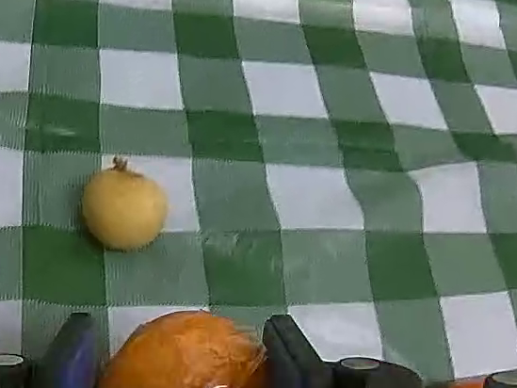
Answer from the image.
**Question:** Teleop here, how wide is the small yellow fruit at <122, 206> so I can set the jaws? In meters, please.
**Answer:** 0.03 m or so.

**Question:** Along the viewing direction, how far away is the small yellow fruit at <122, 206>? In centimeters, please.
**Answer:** The small yellow fruit at <122, 206> sits about 22 cm away.

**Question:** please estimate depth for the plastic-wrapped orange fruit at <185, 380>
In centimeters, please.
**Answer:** Maybe 13 cm.

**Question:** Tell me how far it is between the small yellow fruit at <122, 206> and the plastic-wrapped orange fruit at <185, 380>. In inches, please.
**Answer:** Close to 4 in.

